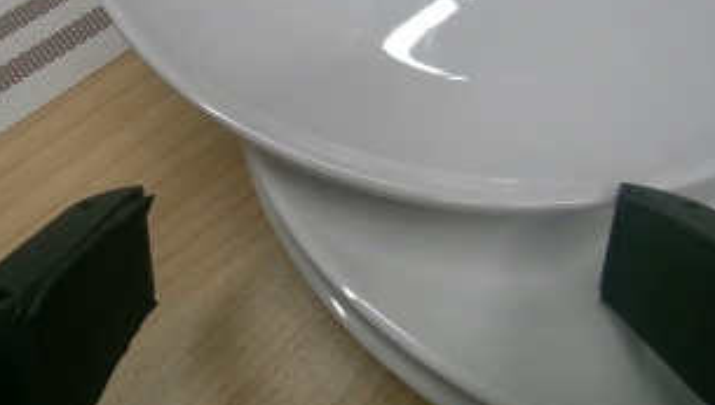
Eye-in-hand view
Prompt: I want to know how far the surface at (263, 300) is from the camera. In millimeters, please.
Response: Around 117 mm.

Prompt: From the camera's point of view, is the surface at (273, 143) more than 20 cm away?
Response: no

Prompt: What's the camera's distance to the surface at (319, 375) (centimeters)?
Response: I'd say 11.0 cm.

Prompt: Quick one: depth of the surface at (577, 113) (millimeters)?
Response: Somewhere near 109 mm.

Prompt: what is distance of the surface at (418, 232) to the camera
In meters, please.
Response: The camera is 0.089 m from the surface at (418, 232).

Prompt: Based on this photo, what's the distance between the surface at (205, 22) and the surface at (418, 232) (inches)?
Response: Best guess: 2.4 in.

